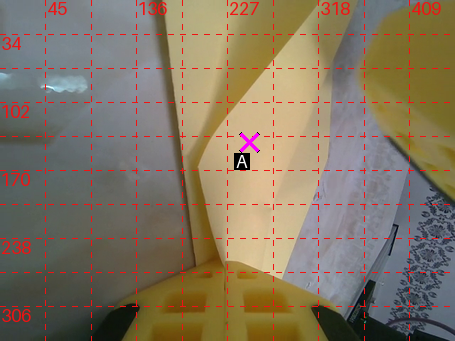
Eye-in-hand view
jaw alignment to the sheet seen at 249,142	1 cm to the right, then 4 cm up
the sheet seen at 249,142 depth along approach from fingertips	2 cm
